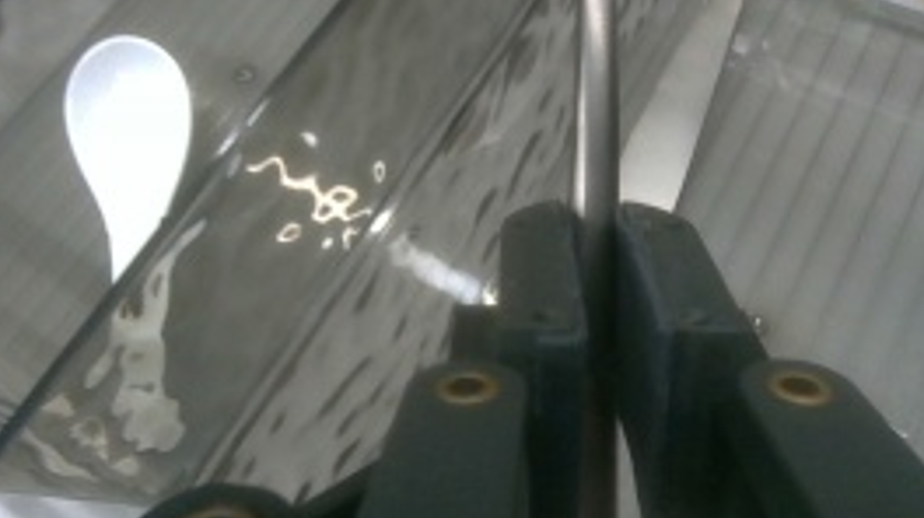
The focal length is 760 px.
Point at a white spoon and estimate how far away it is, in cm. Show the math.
Pixel: (124, 89)
Endpoints: (82, 167), (189, 134)
Span in the image = √((189 − 82)² + (167 − 134)²) = 112 px
True span ≈ 3.7 cm
Distance = focal length × true span / span in the image = 760 × 3.7 / 112 = 25.1 cm
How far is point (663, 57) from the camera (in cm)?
25.5
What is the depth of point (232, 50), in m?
0.280
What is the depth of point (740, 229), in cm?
22.7
